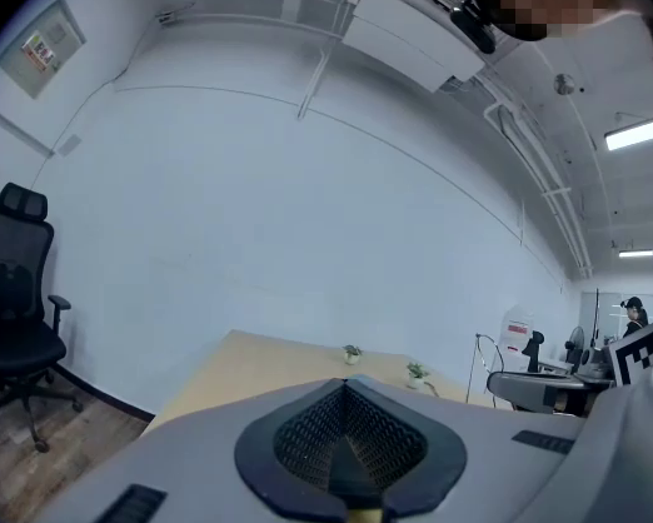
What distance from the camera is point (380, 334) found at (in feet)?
3.419

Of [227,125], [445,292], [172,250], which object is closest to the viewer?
[172,250]

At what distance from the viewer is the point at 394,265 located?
1.114m

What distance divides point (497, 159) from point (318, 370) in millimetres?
2863

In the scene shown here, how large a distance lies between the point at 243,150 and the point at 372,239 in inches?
35.58

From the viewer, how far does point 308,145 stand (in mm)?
1073

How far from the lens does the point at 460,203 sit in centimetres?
134.4

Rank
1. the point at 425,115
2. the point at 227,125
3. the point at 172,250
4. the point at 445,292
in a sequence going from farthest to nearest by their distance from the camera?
the point at 425,115, the point at 445,292, the point at 227,125, the point at 172,250

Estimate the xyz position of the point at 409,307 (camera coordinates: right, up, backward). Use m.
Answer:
(0.532, -0.288, -1.110)

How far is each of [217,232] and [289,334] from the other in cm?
64.1

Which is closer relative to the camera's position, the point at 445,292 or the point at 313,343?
the point at 313,343

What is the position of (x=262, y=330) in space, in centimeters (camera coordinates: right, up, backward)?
(-33.0, -34.3, -89.2)

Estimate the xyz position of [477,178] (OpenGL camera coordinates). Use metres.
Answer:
(1.439, 0.862, -1.464)

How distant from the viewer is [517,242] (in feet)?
5.153

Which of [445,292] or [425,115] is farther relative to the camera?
[425,115]

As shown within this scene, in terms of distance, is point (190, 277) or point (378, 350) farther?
point (378, 350)

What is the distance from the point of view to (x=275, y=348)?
0.727 metres

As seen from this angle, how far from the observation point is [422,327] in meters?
1.119

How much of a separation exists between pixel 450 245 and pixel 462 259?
0.165 metres

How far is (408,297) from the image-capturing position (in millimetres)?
1114

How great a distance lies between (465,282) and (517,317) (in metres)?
0.855

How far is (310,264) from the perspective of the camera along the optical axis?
99.5cm

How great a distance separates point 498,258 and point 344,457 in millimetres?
2082
